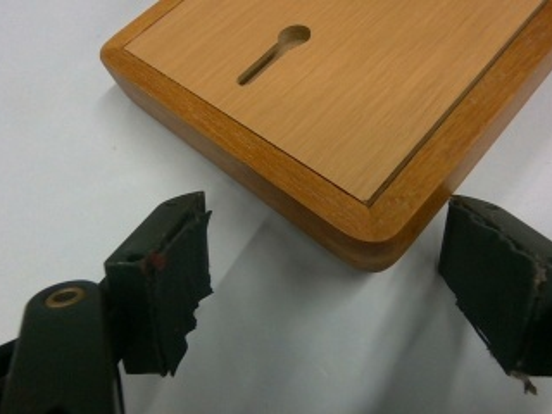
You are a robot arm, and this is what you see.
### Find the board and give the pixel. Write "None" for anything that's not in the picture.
(340,112)

